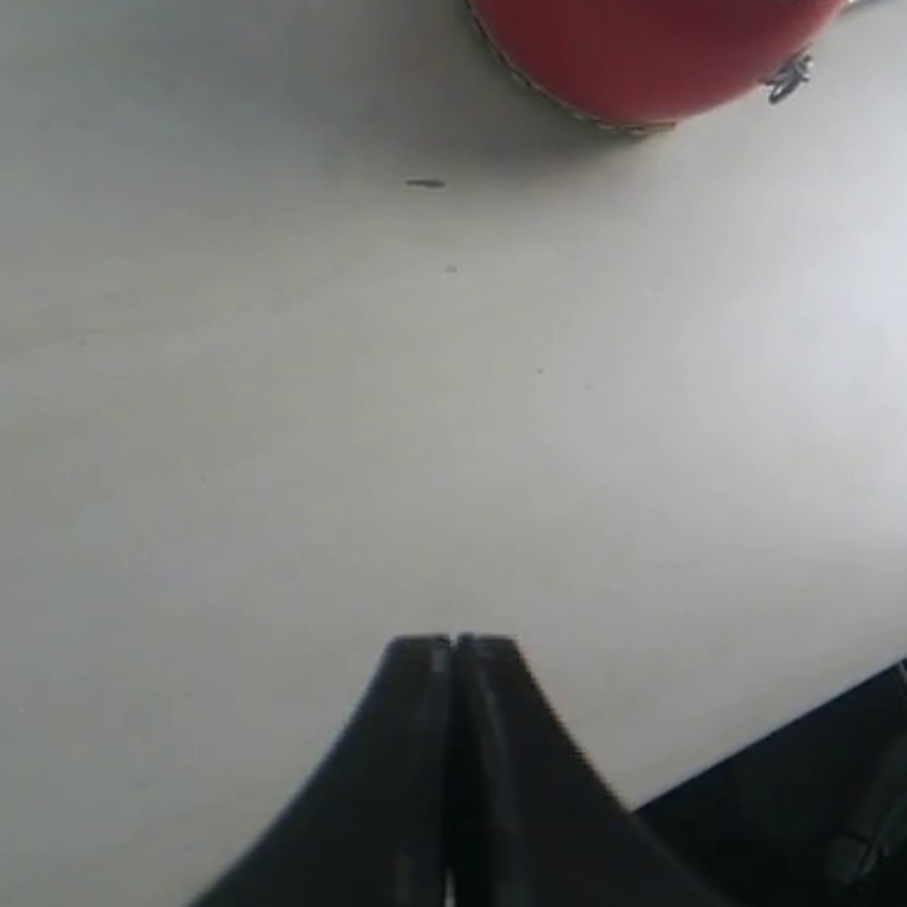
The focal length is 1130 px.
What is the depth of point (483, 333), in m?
0.381
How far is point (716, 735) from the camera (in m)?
0.372
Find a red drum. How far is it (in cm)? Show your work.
Location: (645, 19)
Edges: (478, 21), (827, 21)
Size in pixels = 827 − 478 = 349 px
Real size ≈ 11.5 cm
Depth = focal length × real size ÷ size in pixels = 1130 × 11.5 ÷ 349 = 37.2 cm
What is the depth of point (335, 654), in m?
0.334
